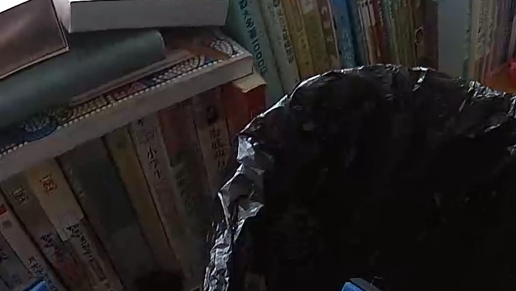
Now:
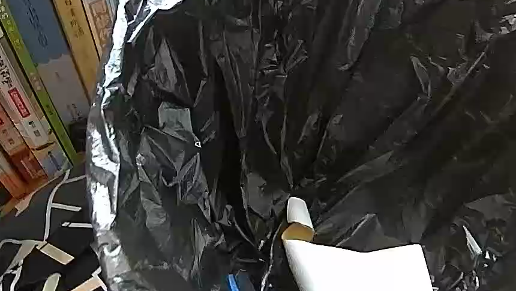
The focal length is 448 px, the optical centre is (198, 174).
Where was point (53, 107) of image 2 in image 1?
[125, 269]
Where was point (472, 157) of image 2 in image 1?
[491, 270]
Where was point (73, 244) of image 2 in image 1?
out of view
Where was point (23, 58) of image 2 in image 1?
[101, 233]
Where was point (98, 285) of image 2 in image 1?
out of view
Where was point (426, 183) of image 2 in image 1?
out of view
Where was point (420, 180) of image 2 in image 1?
out of view
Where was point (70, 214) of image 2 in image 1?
out of view
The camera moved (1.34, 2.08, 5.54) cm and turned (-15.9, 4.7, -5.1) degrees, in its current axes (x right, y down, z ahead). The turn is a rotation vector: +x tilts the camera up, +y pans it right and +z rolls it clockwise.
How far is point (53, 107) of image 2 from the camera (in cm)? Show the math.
Same point in image 1: (125, 269)
Lens distortion: too large to triangulate
Estimated depth: about 32.3 cm
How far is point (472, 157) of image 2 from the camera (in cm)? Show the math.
Same point in image 1: (491, 270)
Lens distortion: too large to triangulate
Estimated depth: about 26.2 cm
